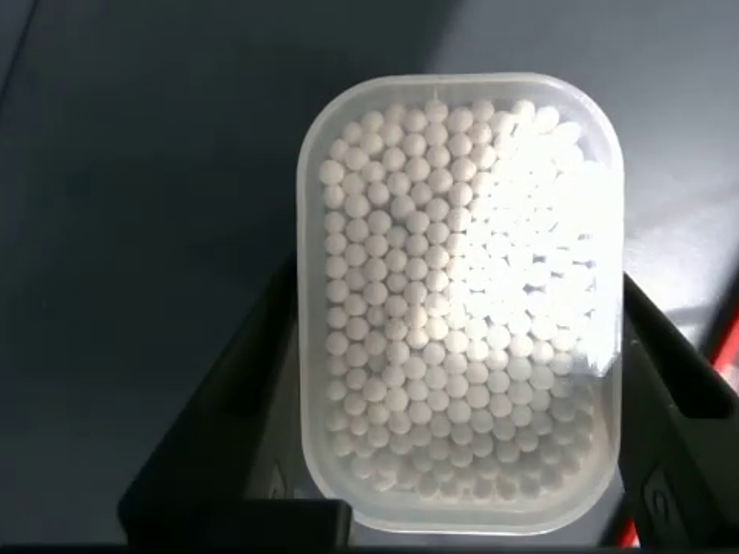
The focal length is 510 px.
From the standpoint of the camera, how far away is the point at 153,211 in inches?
8.51

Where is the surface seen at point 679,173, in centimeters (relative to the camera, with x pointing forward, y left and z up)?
(17.9, -11.3, 3.8)

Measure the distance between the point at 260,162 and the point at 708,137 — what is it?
169 millimetres

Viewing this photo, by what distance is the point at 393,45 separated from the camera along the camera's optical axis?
0.667 feet

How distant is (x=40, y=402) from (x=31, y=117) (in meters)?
0.116

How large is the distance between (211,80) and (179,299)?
0.291 ft

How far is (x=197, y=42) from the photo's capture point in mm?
208

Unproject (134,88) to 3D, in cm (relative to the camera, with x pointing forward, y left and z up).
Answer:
(21.1, 9.2, 7.4)

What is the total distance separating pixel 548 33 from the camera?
7.49 inches

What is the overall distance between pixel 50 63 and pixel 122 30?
0.102 feet

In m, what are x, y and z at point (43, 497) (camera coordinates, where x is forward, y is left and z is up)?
(0.230, 0.139, -0.095)

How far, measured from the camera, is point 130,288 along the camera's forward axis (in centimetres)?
22.0

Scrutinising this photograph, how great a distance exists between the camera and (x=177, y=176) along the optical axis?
21.4 cm

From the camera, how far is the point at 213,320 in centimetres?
21.6

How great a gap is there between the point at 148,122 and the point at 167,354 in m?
0.094

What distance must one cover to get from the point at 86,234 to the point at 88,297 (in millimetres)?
26

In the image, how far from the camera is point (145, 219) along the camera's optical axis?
21.7cm

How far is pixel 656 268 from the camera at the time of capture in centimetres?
18.2
